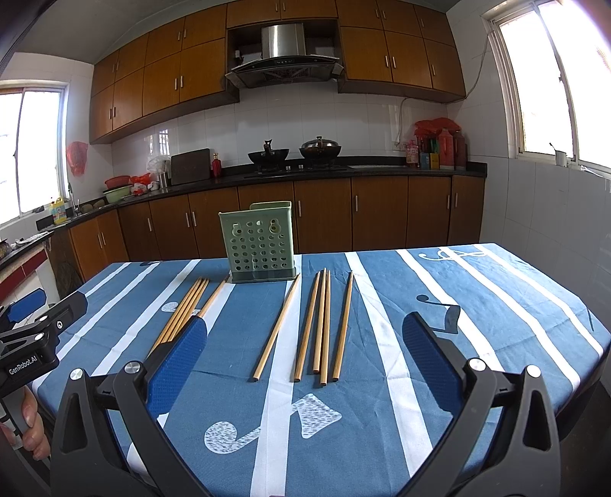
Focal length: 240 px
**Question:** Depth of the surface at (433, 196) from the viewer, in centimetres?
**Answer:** Roughly 149.9 cm from the viewpoint.

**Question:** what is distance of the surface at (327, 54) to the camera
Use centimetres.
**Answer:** The depth is 159.0 cm.

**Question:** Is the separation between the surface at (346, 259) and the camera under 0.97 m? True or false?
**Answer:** true

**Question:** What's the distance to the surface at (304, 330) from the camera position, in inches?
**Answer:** 12.0 in.

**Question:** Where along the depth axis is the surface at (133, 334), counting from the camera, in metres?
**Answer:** 0.290 m from the camera.

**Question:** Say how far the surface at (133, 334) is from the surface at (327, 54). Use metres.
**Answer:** approx 2.346 m

